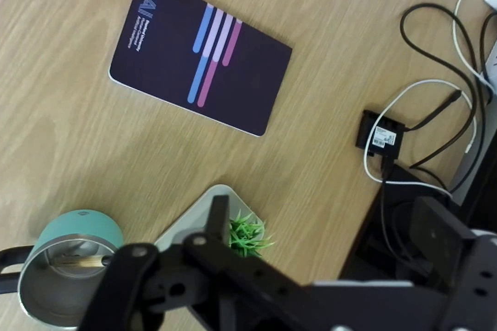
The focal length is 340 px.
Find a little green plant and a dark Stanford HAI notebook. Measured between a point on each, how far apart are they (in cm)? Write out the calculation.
Little green plant: pixel (246, 228), depth ≈ 40.2 cm
Dark Stanford HAI notebook: pixel (193, 58), depth ≈ 41.1 cm
Gap in the image plane ≈ 21.6 cm
Depth gap = 41.1 − 40.2 = 0.9 cm
Total distance = √(gap in the image plane² + depth gap²) = √(21.6² + 0.9²) = 21.6 cm
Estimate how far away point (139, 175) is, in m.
0.415
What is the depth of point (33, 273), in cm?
29.6
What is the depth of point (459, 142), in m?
0.637
